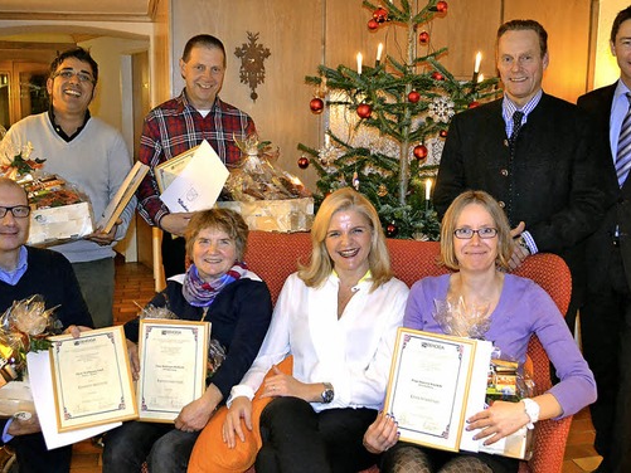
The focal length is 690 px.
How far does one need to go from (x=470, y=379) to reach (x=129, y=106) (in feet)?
24.1

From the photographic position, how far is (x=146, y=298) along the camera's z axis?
704 centimetres

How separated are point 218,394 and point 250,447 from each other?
0.76ft

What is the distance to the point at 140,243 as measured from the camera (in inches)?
344

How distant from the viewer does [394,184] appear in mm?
3633

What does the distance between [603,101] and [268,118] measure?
2.76 m

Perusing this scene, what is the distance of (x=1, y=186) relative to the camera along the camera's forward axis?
2470mm

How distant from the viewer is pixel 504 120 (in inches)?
110

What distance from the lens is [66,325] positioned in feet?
8.70

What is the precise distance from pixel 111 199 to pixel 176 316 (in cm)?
100

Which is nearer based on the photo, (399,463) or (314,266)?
(399,463)

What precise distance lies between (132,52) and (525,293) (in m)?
6.90

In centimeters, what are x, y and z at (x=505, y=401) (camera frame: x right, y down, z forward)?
(57, 50, 206)

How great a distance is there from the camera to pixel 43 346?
2.27 m

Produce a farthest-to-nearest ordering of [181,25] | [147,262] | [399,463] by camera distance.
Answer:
[147,262], [181,25], [399,463]

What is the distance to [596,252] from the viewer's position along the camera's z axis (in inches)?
117

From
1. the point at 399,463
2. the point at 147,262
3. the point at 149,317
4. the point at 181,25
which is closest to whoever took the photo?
the point at 399,463

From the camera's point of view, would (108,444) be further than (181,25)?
No

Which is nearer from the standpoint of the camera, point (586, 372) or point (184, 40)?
point (586, 372)

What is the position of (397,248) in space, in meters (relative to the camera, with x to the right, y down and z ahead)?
(0.33, 0.05, 2.80)

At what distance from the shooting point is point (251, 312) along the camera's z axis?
257 cm

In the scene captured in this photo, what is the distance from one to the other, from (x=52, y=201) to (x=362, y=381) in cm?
151

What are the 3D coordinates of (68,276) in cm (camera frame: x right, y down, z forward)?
(-94, 15, 268)
